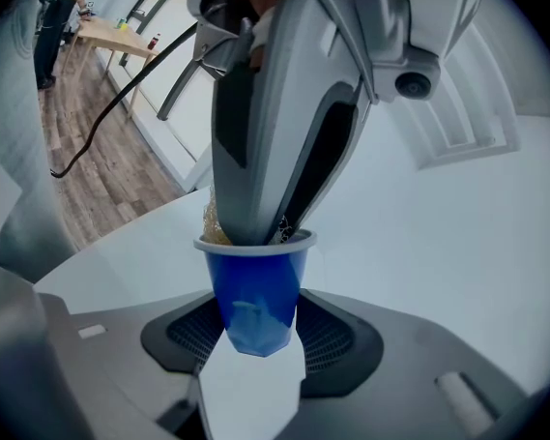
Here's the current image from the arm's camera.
In this image, which is closer: the spot at pixel (206, 138) or the spot at pixel (300, 314)? Tell me briefly.

It's the spot at pixel (300, 314).

Looking at this photo, what's the depth of the spot at pixel (374, 137)? Tell me briefly.

76.6 cm.

what's the real distance the spot at pixel (206, 138) to the spot at pixel (358, 178)
Tell me briefly.

Somewhere around 135.1 cm.

What's the distance to the spot at pixel (361, 294) from the camera position? Tell me briefly.

The depth is 48.2 cm.

